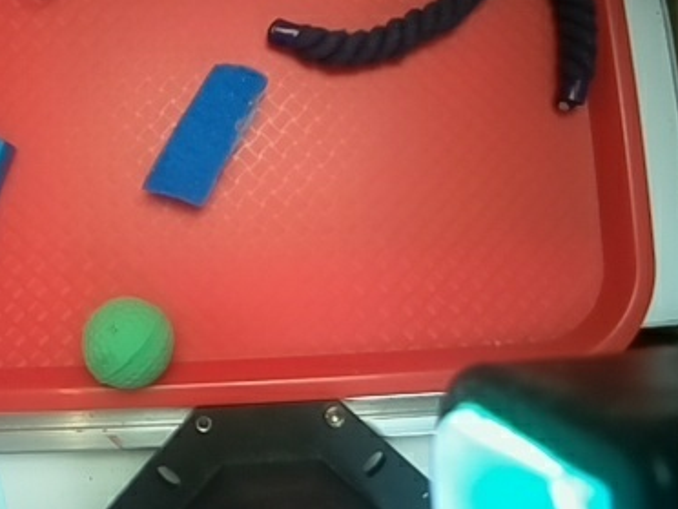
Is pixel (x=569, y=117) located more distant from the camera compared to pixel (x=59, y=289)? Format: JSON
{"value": true}

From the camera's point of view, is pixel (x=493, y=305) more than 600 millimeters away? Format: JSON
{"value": false}

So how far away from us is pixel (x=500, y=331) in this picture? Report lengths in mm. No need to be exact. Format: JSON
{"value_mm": 318}

